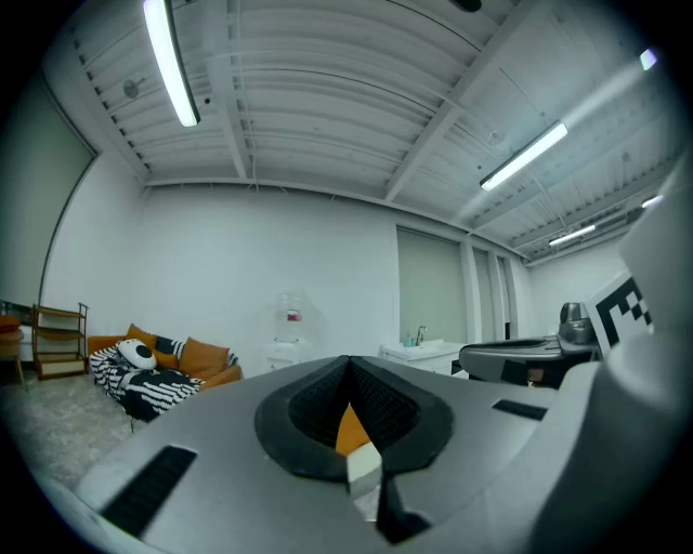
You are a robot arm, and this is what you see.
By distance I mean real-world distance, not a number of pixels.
The distance from the point at column 428, row 250 to the point at column 466, row 304 is 4 ft.
The depth of the point at column 457, row 176 is 6 ft.
Along the camera's viewing axis, the point at column 244, row 282 is 5 ft out.
The camera is separated from the point at column 428, row 250 by 8 ft.
Along the camera's viewing axis, the point at column 485, row 275 is 9 ft out.
From the camera's viewpoint, the closer of the point at column 466, row 304 and the point at column 247, row 220 is the point at column 247, row 220.
Seen from the camera, the point at column 236, row 274 lies at a depth of 5 ft.
